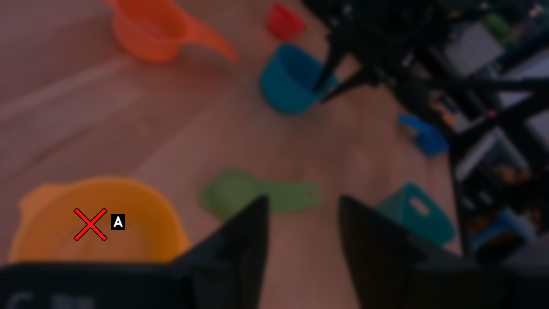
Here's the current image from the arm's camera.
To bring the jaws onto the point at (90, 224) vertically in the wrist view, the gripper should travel 50 mm down.
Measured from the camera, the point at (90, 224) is 184 mm away.
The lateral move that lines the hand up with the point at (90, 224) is 136 mm to the left.
